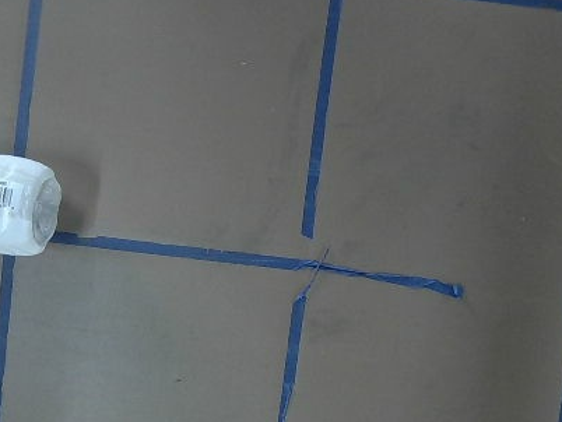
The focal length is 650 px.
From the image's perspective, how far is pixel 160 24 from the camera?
1.774 ft

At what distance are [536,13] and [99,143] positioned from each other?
371mm

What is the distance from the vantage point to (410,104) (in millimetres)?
539

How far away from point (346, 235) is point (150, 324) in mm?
179

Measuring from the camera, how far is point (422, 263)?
0.54m

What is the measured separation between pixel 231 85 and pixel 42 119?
15.7 cm

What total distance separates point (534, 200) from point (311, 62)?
0.22 m

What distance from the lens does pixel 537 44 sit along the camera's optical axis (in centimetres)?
53.9

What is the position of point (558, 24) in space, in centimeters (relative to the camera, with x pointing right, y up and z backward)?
(22.6, 15.2, -53.9)

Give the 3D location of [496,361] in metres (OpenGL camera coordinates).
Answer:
(0.182, -0.127, -0.537)

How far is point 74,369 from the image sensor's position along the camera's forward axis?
0.54 m

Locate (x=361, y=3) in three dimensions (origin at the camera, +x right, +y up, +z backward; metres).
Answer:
(0.065, 0.168, -0.540)

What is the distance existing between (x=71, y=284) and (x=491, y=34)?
401 millimetres

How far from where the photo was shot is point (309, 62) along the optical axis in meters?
0.54

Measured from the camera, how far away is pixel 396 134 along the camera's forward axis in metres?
0.54

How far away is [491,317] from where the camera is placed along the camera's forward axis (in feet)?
1.76

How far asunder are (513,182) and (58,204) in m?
0.37

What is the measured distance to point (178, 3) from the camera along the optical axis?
54.1 centimetres
